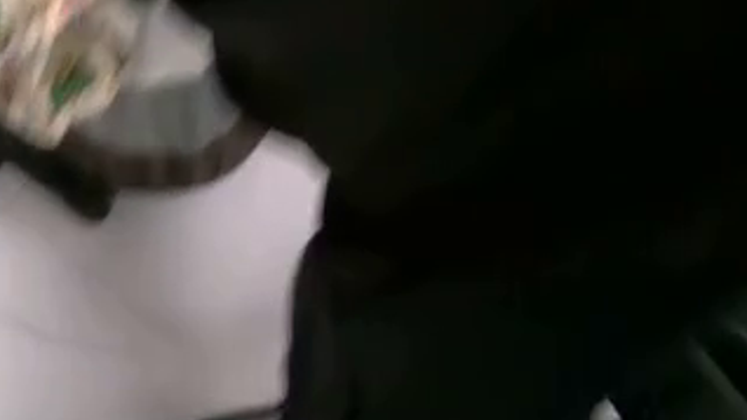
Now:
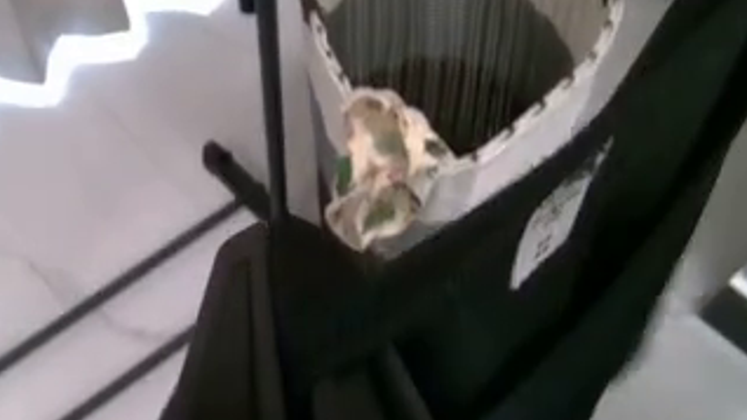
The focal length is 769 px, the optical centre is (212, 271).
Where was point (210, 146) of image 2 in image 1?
out of view
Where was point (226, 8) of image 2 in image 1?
out of view
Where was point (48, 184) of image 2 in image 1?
out of view
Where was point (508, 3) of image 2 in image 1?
out of view
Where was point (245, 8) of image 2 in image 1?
out of view
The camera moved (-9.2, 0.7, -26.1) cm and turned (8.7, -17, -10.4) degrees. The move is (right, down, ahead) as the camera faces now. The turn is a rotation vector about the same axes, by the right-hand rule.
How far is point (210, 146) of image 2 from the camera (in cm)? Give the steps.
Match in image 1: out of view, so can't triangulate
Depth by eye ≈ 129.8 cm
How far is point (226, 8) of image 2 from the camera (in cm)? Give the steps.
Match in image 1: out of view, so can't triangulate
Depth by eye ≈ 149.5 cm
